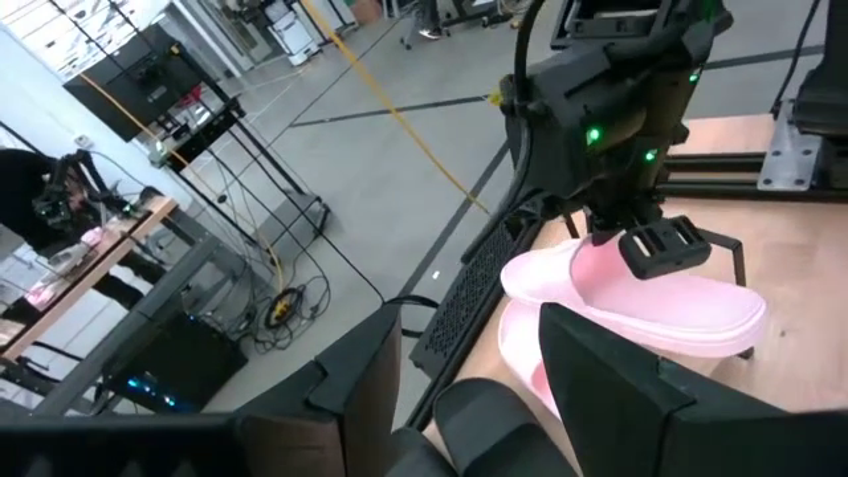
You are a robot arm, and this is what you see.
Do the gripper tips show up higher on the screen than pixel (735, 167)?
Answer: no
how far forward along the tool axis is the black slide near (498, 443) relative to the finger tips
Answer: 21.2 centimetres
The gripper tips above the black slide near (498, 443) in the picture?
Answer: yes
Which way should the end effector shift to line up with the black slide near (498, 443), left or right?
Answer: right
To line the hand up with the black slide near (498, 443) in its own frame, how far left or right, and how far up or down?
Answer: 5.5 centimetres right / 25.4 centimetres down
